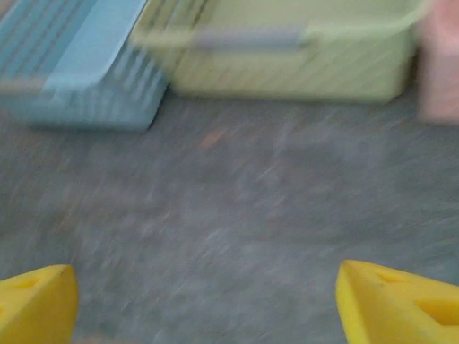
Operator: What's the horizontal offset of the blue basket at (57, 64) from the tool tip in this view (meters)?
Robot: Maybe 0.193m to the left.
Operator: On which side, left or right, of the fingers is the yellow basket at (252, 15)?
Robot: Right, no doubt.
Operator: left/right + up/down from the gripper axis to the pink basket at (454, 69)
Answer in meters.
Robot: You'd move 0.138m to the right and 0.027m up.
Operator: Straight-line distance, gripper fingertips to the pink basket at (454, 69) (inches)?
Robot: I'd put it at 7.3in.
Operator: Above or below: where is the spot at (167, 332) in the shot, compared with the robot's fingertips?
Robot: In the shot, the spot at (167, 332) is below the robot's fingertips.
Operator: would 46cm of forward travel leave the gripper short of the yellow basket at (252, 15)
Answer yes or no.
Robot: No.
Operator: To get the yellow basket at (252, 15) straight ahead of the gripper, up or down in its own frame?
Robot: Shift up.
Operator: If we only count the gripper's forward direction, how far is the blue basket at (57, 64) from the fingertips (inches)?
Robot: About 15.5in.
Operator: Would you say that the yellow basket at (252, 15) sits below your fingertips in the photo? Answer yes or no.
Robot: No.
